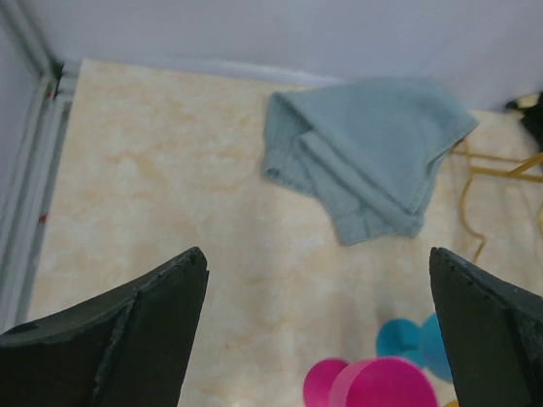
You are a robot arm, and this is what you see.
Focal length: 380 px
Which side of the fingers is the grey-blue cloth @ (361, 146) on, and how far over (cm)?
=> It comes to 6.3 cm right.
